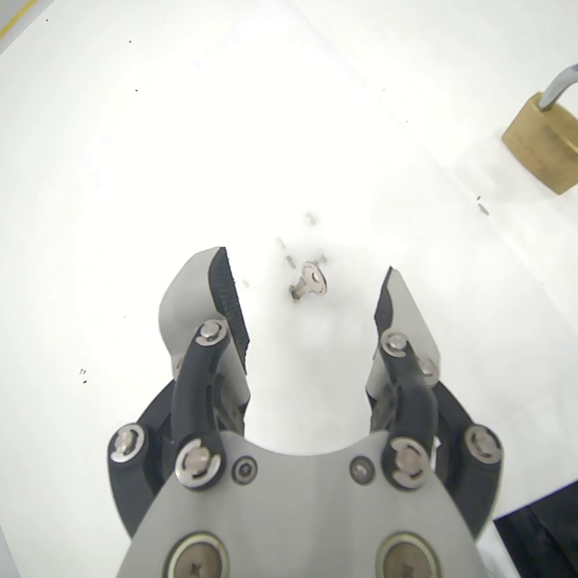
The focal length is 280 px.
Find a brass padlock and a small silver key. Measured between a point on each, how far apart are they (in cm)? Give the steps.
Brass padlock: at (564, 141), depth ≈ 12.5 cm
Small silver key: at (310, 280), depth ≈ 16.5 cm
Offset across the image ≈ 14.1 cm
Depth offset = 16.5 - 12.5 = 4.0 cm
Distance = √(offset across the image² + depth offset²) = √(14.1² + 4.0²) = 14.7 cm
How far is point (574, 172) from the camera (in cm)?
13.2
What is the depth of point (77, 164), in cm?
22.3
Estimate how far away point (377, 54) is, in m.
0.176
